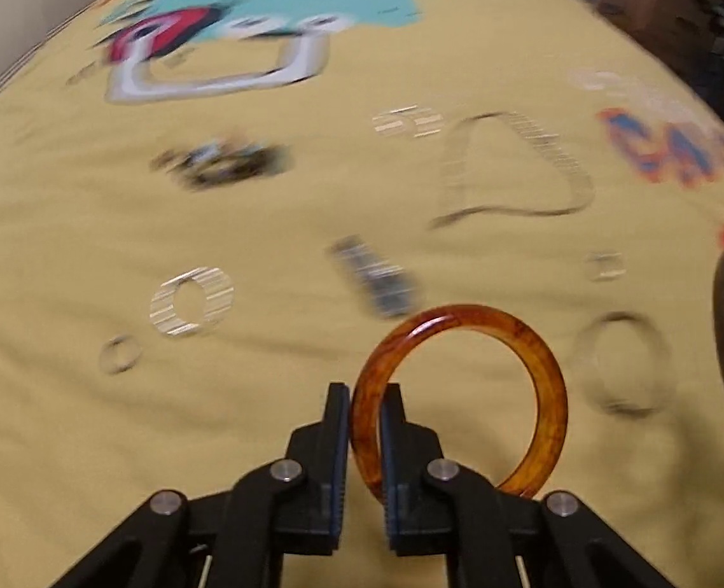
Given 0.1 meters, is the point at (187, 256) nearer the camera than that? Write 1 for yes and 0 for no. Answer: 0
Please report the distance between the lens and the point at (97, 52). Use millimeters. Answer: 400 millimeters
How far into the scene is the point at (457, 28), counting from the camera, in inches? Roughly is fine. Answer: 16 inches
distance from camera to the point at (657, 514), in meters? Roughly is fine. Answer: 0.14 meters
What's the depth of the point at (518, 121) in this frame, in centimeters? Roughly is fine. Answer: 29 centimeters
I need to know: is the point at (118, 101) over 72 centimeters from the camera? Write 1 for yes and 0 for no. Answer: 0
